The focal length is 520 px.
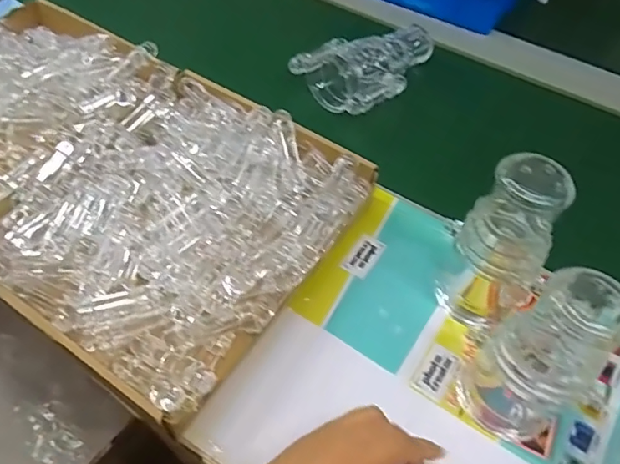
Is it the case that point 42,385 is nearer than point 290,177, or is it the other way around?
point 290,177

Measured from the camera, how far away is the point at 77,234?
46.7 cm

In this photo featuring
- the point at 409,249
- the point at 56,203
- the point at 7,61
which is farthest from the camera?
the point at 7,61

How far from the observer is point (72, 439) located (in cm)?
58.8

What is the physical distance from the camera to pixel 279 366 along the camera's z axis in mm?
477

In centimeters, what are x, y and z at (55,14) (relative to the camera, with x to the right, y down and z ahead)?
(-34.8, -29.8, 71.6)

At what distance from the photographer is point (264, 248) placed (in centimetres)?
48.5

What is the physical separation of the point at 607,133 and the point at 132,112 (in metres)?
0.610

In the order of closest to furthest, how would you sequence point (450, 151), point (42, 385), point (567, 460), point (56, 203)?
point (567, 460) < point (56, 203) < point (42, 385) < point (450, 151)

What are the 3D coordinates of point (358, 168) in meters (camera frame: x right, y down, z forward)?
(0.050, -0.064, 0.534)

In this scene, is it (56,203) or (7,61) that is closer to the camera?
(56,203)

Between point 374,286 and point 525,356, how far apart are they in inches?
7.16

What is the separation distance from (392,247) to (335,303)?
8.9 cm

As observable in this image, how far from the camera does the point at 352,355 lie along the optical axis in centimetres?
48.1

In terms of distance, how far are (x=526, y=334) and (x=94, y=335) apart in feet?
1.118

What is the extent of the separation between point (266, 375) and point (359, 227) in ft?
0.604

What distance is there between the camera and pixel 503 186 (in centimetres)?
38.4

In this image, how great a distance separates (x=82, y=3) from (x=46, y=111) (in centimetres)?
70.2

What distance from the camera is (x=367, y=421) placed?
0.393 metres

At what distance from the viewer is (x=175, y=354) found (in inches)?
17.45

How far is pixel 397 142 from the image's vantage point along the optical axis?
0.792m

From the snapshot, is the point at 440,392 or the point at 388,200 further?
the point at 388,200

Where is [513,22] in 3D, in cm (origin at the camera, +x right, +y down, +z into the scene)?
(35.1, -36.3, 90.2)
